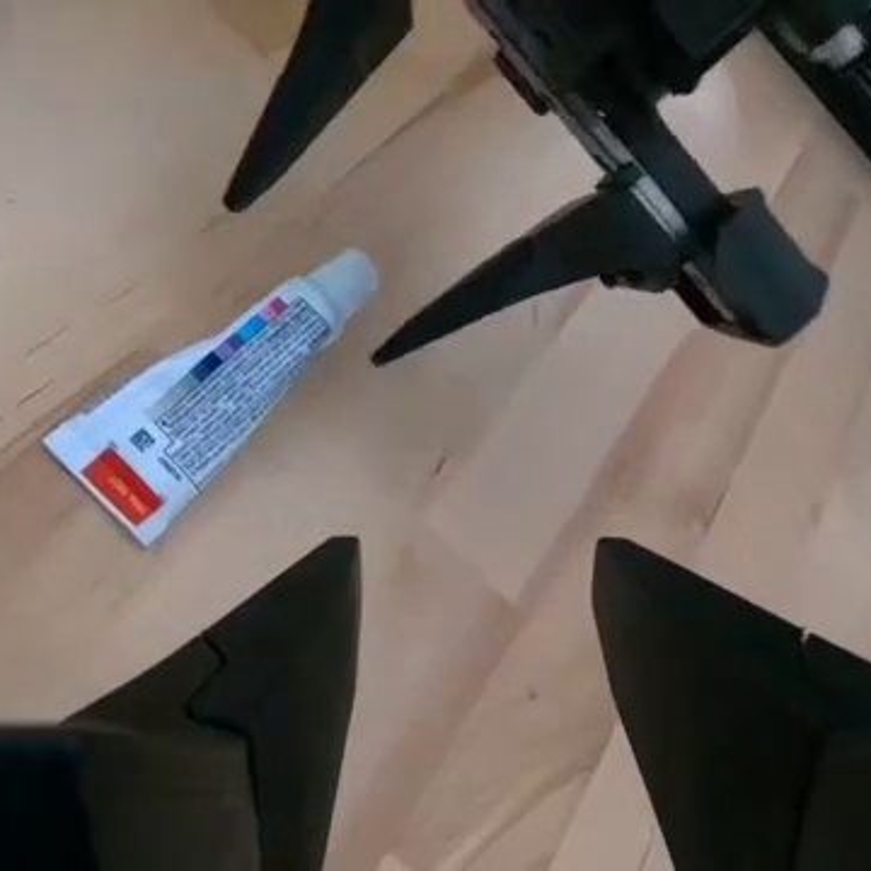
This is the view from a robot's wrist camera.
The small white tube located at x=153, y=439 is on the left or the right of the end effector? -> left
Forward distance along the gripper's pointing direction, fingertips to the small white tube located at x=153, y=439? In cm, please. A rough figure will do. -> ~9 cm
